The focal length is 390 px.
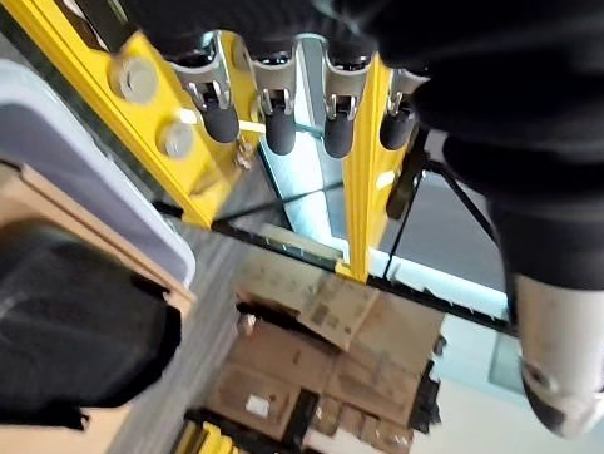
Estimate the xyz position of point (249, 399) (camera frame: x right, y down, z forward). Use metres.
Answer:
(-0.262, 0.874, 1.987)

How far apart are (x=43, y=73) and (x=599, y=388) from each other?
934mm

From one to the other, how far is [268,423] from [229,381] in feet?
0.95

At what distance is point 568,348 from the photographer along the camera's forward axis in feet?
0.27

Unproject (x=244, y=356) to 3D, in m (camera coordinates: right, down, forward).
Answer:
(-0.301, 0.688, 2.081)

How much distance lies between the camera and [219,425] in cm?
190.4

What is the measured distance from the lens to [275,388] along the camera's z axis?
1987 millimetres

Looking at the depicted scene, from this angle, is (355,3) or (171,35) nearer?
(355,3)

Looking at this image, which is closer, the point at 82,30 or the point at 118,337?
the point at 118,337

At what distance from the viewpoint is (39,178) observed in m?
0.32

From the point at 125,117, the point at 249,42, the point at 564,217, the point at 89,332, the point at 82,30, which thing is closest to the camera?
the point at 564,217

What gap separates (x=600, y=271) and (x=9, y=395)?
1.342 ft

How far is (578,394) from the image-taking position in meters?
0.10

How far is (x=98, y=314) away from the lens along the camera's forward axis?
15.10 inches

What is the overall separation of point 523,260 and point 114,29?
696mm

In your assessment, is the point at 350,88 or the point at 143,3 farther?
the point at 350,88

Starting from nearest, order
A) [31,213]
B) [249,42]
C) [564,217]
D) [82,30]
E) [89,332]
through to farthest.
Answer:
[564,217] < [249,42] < [31,213] < [89,332] < [82,30]

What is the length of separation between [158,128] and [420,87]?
814 millimetres

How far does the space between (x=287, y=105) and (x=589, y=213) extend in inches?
5.26

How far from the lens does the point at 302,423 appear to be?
1901 mm

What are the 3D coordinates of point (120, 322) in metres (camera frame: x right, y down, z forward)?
(-0.185, 0.099, 0.414)

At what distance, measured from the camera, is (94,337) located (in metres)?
0.39

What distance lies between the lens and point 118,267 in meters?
0.38
